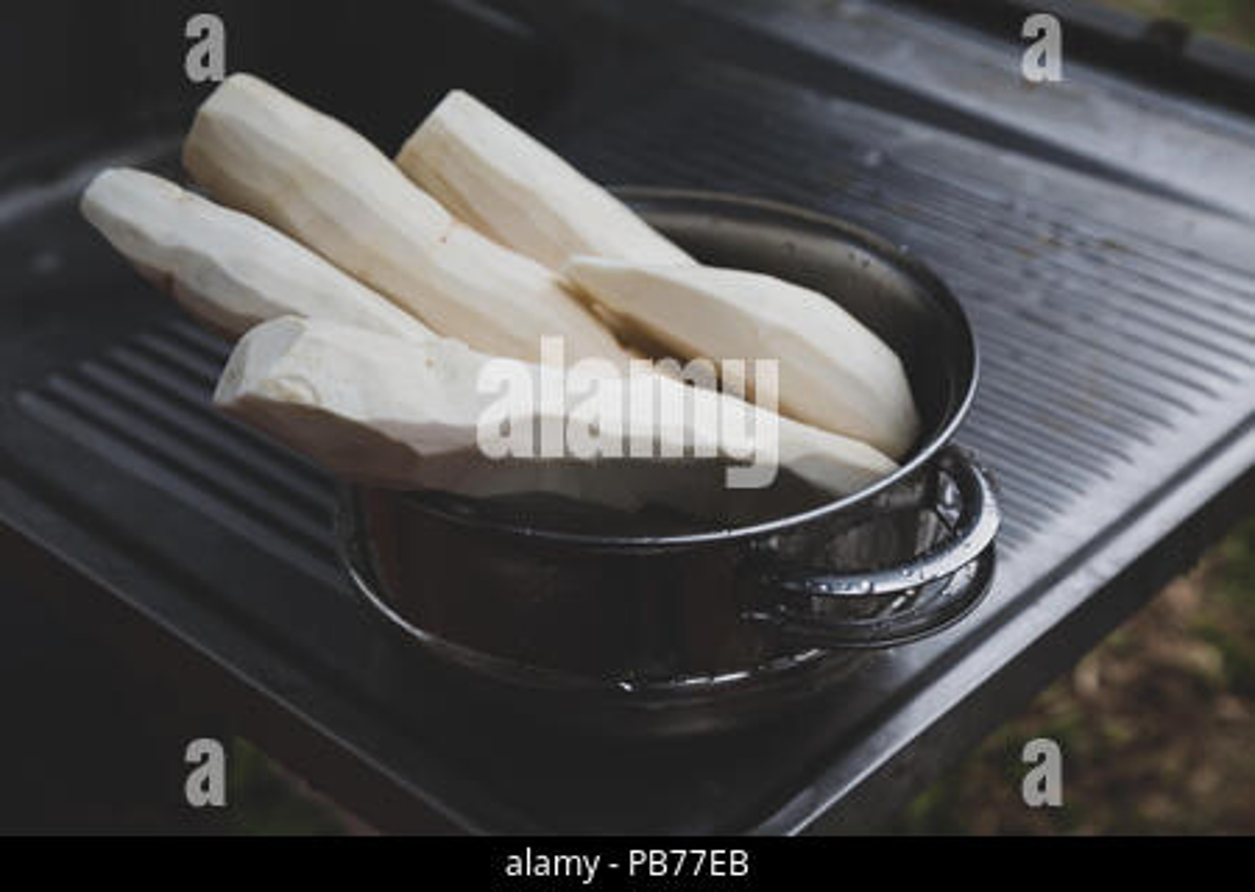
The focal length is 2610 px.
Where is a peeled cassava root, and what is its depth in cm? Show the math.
Position in the image: (455, 402)
Edges: (221, 380), (891, 469)
Size in the image = √((891 − 221)² + (469 − 380)²) = 676 px
Real size ≈ 21.0 cm
Depth = focal length × real size ÷ size in the image = 2610 × 21.0 ÷ 676 = 81.1 cm
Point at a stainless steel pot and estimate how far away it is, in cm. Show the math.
Position in the image: (698, 581)
Edges: (447, 664), (971, 397)
Size in the image = √((971 − 447)² + (664 − 397)²) = 588 px
Real size ≈ 19.1 cm
Depth = focal length × real size ÷ size in the image = 2610 × 19.1 ÷ 588 = 84.8 cm
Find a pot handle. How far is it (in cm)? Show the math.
Position in the image: (899, 581)
Edges: (787, 634), (999, 525)
Size in the image = √((999 − 787)² + (634 − 525)²) = 238 px
Real size ≈ 7.6 cm
Depth = focal length × real size ÷ size in the image = 2610 × 7.6 ÷ 238 = 83.3 cm
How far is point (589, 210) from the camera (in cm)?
95.4
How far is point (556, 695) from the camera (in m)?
0.863
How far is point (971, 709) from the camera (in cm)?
92.2
